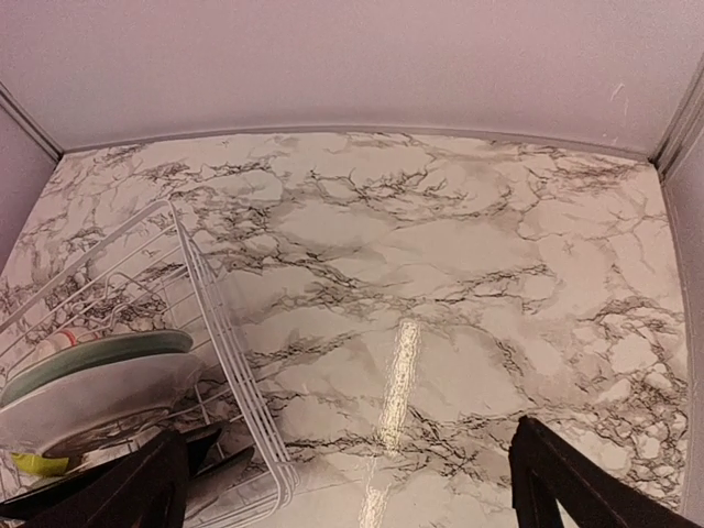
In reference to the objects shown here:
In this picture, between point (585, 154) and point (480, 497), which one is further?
point (585, 154)

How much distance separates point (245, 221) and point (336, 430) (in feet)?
0.894

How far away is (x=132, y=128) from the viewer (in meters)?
0.608

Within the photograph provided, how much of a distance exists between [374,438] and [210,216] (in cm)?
34.2

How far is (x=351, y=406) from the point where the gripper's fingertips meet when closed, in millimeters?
258

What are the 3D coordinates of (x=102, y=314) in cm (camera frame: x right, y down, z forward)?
(-33.1, 7.2, 45.0)

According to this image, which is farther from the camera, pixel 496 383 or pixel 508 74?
pixel 508 74

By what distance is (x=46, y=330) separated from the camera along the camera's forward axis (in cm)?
46.2

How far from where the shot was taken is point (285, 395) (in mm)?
355

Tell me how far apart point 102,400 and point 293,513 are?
205mm

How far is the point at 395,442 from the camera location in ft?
1.031

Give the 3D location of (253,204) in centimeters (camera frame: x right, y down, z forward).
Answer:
(-11.4, -7.4, 47.4)

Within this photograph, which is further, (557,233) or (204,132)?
(204,132)

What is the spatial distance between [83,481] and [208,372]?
234 millimetres

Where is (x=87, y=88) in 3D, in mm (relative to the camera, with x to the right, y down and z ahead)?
(-456, -309, 523)

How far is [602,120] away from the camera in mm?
386

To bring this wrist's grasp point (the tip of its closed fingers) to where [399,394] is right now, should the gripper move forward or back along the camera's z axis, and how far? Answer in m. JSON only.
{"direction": "forward", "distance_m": 0.240}

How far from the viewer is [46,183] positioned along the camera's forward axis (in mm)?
712

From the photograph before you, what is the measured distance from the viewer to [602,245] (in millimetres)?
353

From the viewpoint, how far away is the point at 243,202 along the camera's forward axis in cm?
48.0

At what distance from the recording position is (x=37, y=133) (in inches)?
25.56

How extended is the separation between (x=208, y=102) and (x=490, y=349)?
514mm

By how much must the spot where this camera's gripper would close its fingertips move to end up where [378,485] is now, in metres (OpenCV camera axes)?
(0.031, 0.149, 0.205)

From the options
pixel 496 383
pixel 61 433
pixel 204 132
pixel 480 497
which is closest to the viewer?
pixel 61 433

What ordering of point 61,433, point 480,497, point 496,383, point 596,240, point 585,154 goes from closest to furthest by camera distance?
point 61,433, point 480,497, point 496,383, point 596,240, point 585,154

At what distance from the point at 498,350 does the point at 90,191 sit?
2.276 feet

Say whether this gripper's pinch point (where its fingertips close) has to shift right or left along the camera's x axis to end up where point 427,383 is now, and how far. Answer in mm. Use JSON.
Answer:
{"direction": "right", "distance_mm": 77}
